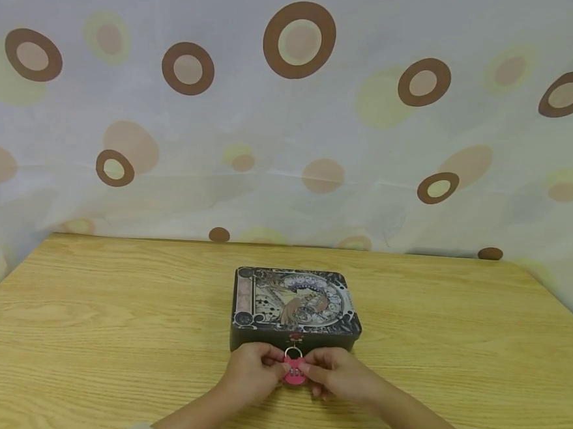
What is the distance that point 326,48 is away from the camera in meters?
0.46

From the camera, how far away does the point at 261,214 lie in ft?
2.10

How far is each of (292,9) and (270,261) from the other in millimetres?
461

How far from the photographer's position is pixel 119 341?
0.44 m

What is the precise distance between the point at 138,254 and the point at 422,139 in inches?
22.38

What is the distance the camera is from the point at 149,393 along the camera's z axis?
0.39m

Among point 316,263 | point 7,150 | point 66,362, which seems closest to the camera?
point 66,362

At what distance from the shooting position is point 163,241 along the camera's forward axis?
2.163 ft

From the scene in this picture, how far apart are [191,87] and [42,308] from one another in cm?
44.4

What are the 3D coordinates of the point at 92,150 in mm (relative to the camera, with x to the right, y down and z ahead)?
(-327, -119, 509)

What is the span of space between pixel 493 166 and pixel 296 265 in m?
0.40

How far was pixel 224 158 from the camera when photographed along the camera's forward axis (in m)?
0.55

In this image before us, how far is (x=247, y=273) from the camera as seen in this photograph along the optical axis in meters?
0.51

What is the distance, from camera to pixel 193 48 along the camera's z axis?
423mm

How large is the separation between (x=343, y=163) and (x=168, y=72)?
1.073ft

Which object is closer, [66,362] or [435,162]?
[66,362]

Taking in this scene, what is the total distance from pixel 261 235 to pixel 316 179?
17.4cm

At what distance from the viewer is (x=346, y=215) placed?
2.150ft

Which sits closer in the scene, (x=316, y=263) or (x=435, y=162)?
(x=435, y=162)

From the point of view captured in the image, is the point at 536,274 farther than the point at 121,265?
Yes

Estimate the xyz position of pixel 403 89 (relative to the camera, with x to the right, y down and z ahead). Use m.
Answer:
(0.175, -0.211, 0.515)

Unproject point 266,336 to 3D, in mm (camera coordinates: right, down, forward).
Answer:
(-26, 177, 420)

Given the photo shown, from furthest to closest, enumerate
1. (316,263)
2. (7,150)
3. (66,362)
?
(316,263)
(7,150)
(66,362)
